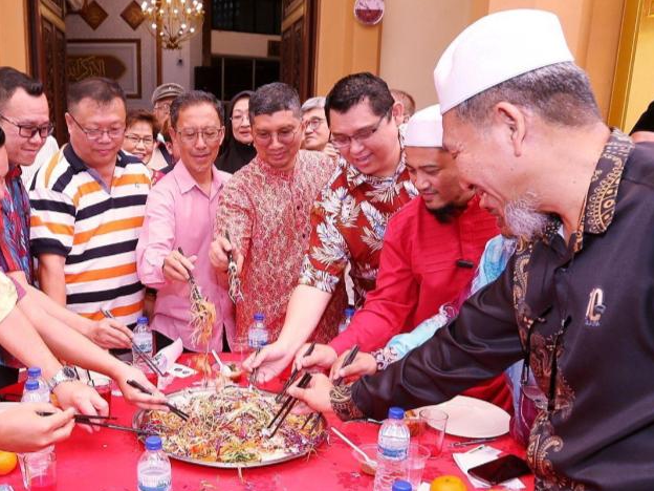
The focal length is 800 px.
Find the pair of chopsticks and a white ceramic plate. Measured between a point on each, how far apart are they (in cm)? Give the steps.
Pair of chopsticks: at (288, 398), depth ≈ 181.1 cm
White ceramic plate: at (474, 418), depth ≈ 184.8 cm
Gap across the image ≈ 43.5 cm
Depth gap = 184.8 - 181.1 = 3.7 cm
Distance = √(gap across the image² + depth gap²) = √(43.5² + 3.7²) = 43.7 cm
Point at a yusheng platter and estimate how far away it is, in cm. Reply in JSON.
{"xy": [231, 429], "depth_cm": 173.0}
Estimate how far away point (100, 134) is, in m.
2.581
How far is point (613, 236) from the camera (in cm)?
114.7
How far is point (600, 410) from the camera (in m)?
1.167
